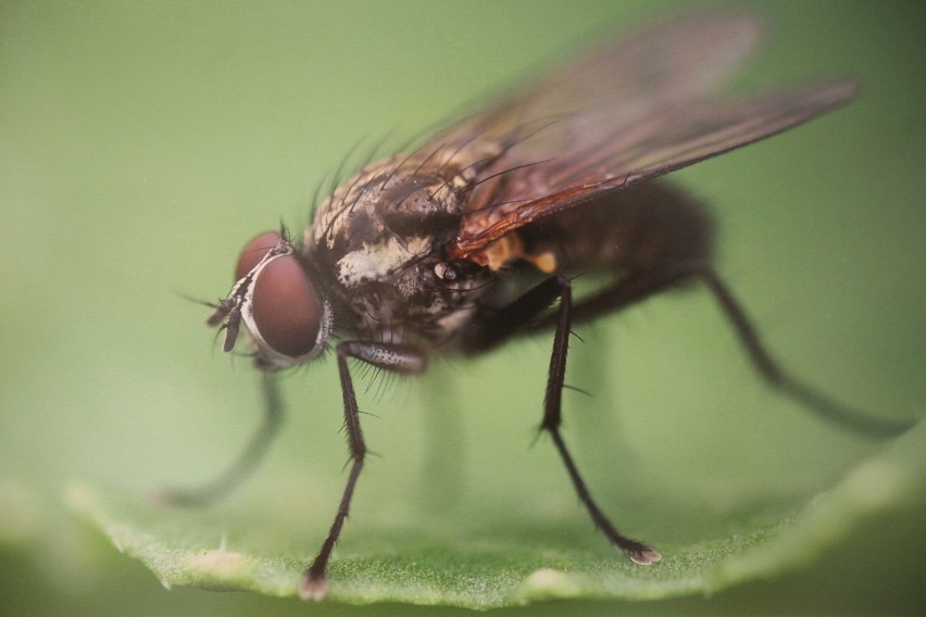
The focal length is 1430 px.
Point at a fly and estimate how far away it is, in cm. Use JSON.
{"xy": [518, 235], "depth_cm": 2.0}
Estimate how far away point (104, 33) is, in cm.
2.3
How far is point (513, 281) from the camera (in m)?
0.020
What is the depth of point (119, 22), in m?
0.023
